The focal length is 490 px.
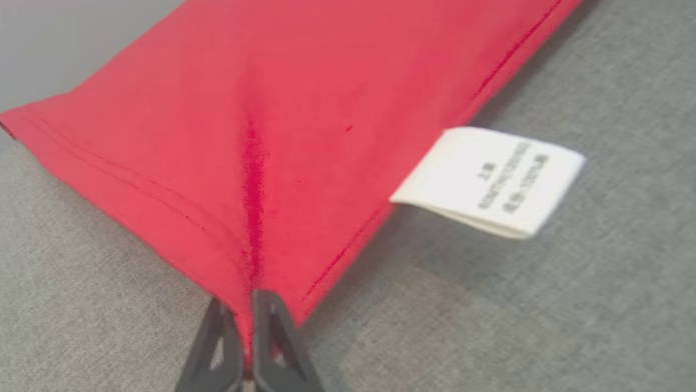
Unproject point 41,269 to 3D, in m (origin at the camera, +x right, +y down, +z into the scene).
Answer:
(-0.119, 0.028, 0.175)

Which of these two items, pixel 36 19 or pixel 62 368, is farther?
pixel 36 19

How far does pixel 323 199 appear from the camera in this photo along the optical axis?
0.128 m

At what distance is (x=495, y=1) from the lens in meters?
0.167

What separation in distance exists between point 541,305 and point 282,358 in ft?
0.254

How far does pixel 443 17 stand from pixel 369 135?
54 millimetres

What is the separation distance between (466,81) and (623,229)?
2.21 inches

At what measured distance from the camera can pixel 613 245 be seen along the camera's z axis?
140 mm

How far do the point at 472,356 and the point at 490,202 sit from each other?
45 millimetres

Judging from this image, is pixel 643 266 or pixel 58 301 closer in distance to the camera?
pixel 643 266

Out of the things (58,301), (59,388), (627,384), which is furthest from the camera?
(58,301)

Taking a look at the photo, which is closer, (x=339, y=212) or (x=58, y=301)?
(x=339, y=212)

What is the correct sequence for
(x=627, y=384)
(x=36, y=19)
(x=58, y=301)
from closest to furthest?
(x=627, y=384)
(x=58, y=301)
(x=36, y=19)

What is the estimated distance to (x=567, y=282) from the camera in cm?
13.6

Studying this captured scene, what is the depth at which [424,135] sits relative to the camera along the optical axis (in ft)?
0.443

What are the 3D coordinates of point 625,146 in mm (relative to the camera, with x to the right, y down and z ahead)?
(77, -13, 156)

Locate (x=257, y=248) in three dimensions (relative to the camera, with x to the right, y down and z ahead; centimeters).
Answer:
(-2.2, 1.3, 12.1)

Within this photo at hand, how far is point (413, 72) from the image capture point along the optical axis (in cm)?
15.3

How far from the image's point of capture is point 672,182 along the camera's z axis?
14.7 cm

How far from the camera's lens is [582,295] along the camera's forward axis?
0.133 m

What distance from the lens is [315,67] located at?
16.8 centimetres

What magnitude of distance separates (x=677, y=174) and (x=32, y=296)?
21.0cm

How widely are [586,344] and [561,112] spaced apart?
0.238ft
